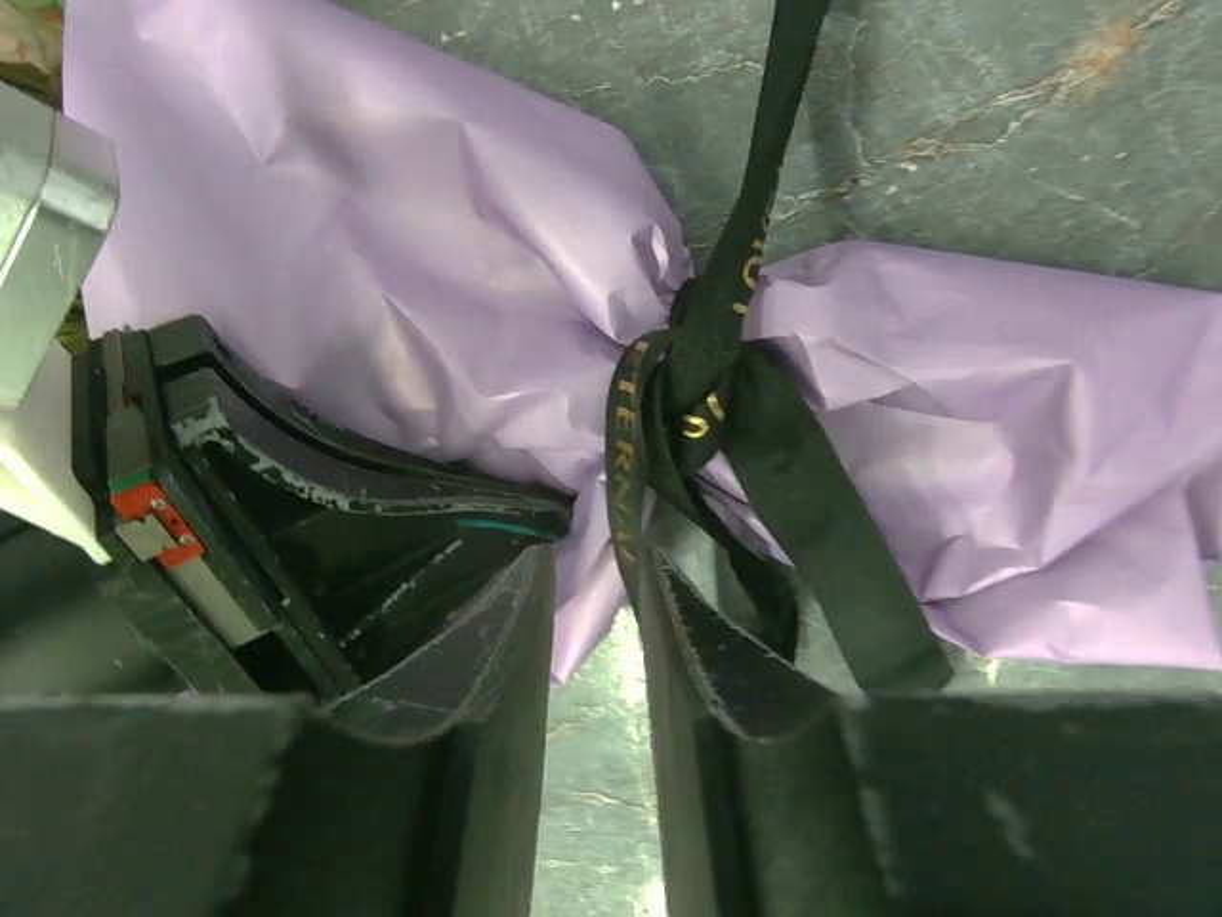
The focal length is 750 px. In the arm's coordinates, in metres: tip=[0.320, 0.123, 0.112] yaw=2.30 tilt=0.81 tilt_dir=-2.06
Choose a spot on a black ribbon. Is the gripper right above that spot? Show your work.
Black ribbon: at (697, 392)
Where the gripper would land: (657, 523)
Offset right in the image ≈ 0.012 m
Offset up in the image ≈ 0.033 m
Image right, in the arm's axes = (cos(yaw), sin(yaw)) = (cos(2.30), sin(2.30)) = (-0.666, 0.746)
Image up, in the arm's axes = (-sin(yaw), cos(yaw)) = (-0.746, -0.666)
Move = offset right × image right + offset up × image up = 0.012 × (-0.666, 0.746) + 0.033 × (-0.746, -0.666) = (-0.033, -0.013) m
Goal = tip + move = (0.320, 0.123) + (-0.033, -0.013) = (0.287, 0.110) m
Distance to move = √((-0.033)² + (-0.013)²) = 0.035 m
Lined up (within 0.02 m)? 0.035 ≥ 0.02, so no
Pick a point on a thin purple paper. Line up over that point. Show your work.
Thin purple paper: at (430, 247)
Where the gripper would land: (657, 523)
Offset right in the image ≈ -0.064 m
Offset up in the image ≈ 0.071 m
Image right, in the arm's axes = (cos(yaw), sin(yaw)) = (cos(2.30), sin(2.30)) = (-0.666, 0.746)
Image up, in the arm's axes = (-sin(yaw), cos(yaw)) = (-0.746, -0.666)
Move = offset right × image right + offset up × image up = -0.064 × (-0.666, 0.746) + 0.071 × (-0.746, -0.666) = (-0.010, -0.095) m
Goal = tip + move = (0.320, 0.123) + (-0.010, -0.095) = (0.310, 0.028) m
Distance to move = √((-0.010)² + (-0.095)²) = 0.096 m
Lined up before the move (within 0.02 m)? 0.096 ≥ 0.02, so no
